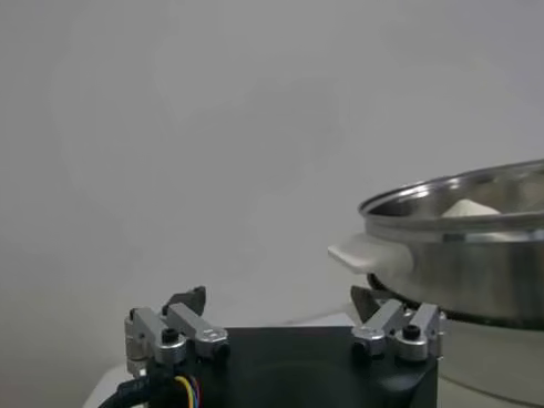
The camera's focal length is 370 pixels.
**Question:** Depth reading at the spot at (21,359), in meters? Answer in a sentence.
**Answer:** The distance from the camera to the spot at (21,359) is 0.611 m.

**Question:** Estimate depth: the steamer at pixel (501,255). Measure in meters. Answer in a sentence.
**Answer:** The distance from the camera to the steamer at pixel (501,255) is 0.233 m.

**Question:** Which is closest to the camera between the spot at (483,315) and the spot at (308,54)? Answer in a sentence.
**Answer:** Between the spot at (483,315) and the spot at (308,54), the lens is nearest to the spot at (483,315).

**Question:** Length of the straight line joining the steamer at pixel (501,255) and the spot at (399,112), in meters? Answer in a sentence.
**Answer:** The 3D distance between the steamer at pixel (501,255) and the spot at (399,112) comes to 0.473 m.

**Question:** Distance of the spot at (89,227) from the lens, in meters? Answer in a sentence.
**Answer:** The camera sees the spot at (89,227) at a depth of 0.607 m.

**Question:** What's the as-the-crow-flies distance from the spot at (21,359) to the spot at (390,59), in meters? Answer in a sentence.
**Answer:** distance from the spot at (21,359) to the spot at (390,59) is roughly 0.831 m

